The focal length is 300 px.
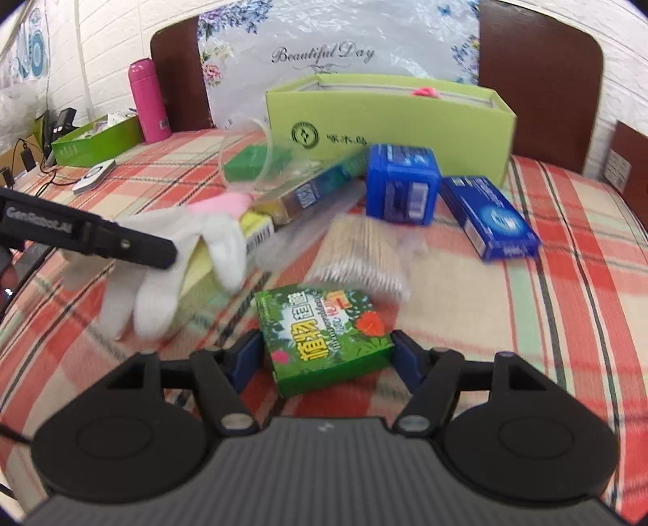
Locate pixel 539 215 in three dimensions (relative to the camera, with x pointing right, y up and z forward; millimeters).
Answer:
(218, 49, 248)

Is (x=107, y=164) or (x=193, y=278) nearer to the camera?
(x=193, y=278)

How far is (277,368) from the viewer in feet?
0.39

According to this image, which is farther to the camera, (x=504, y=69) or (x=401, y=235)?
(x=504, y=69)

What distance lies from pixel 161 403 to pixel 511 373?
0.320 feet

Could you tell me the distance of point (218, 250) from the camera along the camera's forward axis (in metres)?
0.18

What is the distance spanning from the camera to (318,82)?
415 mm

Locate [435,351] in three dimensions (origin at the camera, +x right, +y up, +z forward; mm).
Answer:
(39, -31, 98)

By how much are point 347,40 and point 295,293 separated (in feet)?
1.34

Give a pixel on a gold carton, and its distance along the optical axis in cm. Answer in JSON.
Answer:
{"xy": [308, 194], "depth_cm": 24.0}

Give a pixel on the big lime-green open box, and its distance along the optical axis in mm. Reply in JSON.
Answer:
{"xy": [405, 117], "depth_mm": 271}

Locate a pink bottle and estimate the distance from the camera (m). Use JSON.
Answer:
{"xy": [148, 101], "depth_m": 0.476}

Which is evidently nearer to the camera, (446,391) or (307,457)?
(307,457)

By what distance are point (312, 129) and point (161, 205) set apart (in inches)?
7.60

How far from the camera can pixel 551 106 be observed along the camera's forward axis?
0.30 m

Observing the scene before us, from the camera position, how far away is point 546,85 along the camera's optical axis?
288 millimetres

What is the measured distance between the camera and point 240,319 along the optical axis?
0.18 metres

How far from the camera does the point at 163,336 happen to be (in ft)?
0.54

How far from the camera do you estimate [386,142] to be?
299mm

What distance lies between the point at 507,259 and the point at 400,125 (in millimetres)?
169
